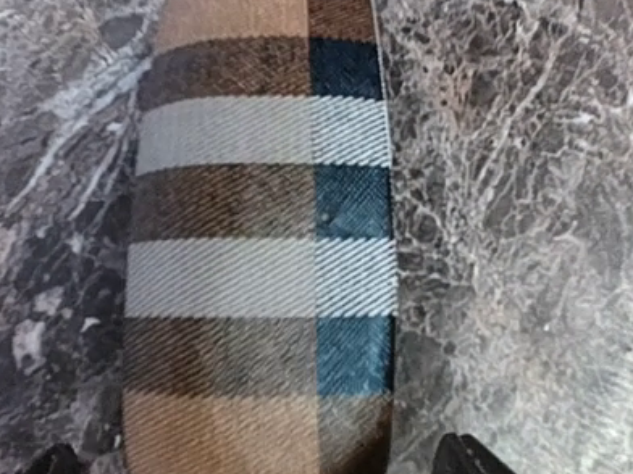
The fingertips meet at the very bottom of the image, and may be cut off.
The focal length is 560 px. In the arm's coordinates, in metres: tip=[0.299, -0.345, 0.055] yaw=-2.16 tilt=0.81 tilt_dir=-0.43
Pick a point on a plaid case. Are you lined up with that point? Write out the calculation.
Plaid case: pixel (262, 305)
Going straight down, the gripper lands at: (271, 464)
Error right in the picture: about -0.001 m
Error up in the picture: about 0.033 m
Picture right, in the arm's axes = (cos(yaw), sin(yaw)) = (cos(-2.16), sin(-2.16)) = (-0.556, -0.831)
Picture up, in the arm's axes = (-sin(yaw), cos(yaw)) = (0.831, -0.556)
Move = error right * picture right + error up * picture up = -0.001 * (-0.556, -0.831) + 0.033 * (0.831, -0.556) = (0.028, -0.018) m
Goal = tip + move = (0.299, -0.345) + (0.028, -0.018) = (0.327, -0.363) m
Length of the move = sqrt(0.028^2 + (-0.018)^2) = 0.033 m
Lined up (within 0.02 m)? 0.033 >= 0.02, so no
